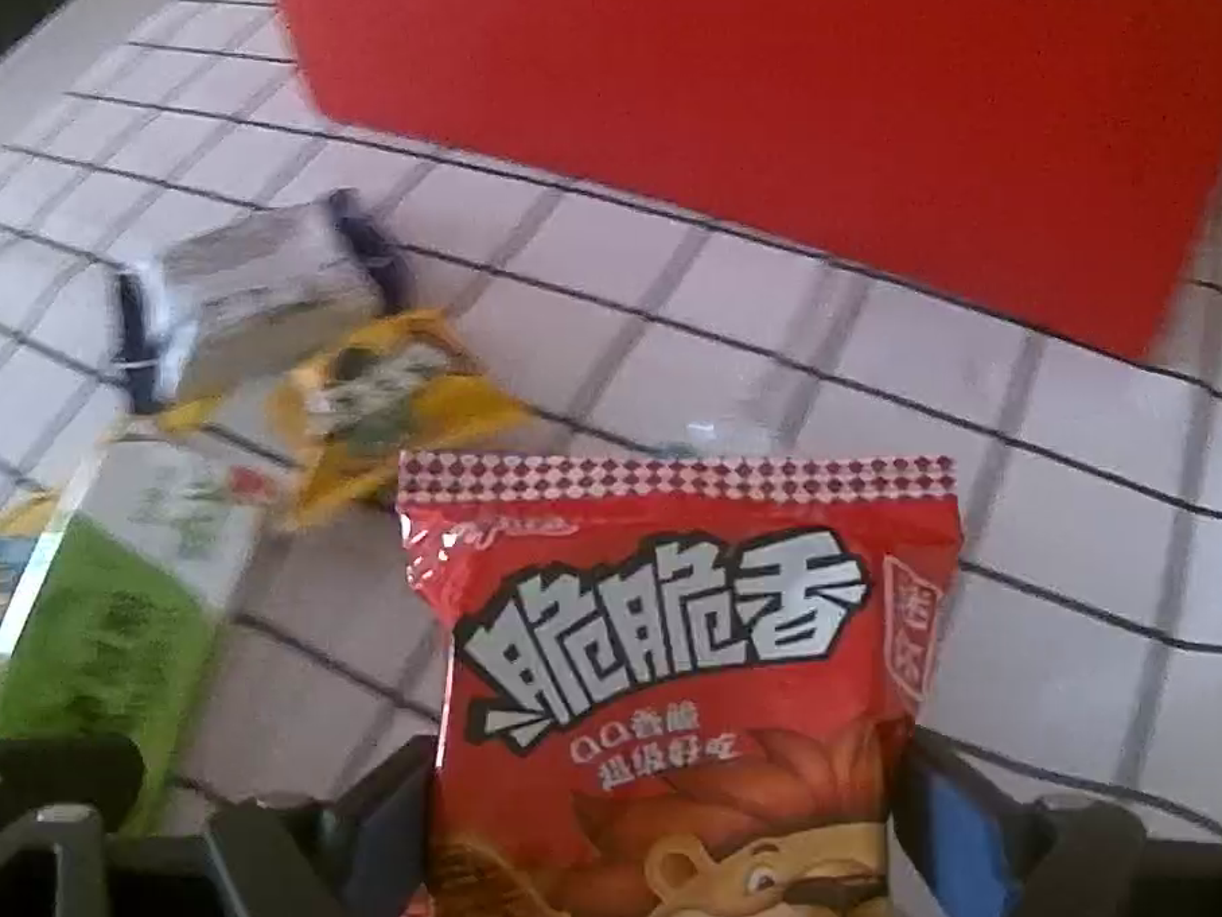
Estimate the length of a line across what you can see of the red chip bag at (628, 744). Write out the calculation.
True size: about 6.1 cm
Edges: (438, 743), (904, 747)
Apparent size = sqrt((904 - 438)^2 + (747 - 743)^2) = 466 px
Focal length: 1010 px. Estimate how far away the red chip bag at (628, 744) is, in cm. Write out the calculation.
Distance = focal length * true size / apparent size = 1010 * 6.1 / 466 = 13.2 cm
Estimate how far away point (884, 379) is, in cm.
23.3
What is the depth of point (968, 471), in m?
0.218
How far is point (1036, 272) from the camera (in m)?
0.225
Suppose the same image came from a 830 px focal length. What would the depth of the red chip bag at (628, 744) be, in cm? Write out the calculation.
Distance = focal length * true size / apparent size = 830 * 6.1 / 466 = 10.9 cm
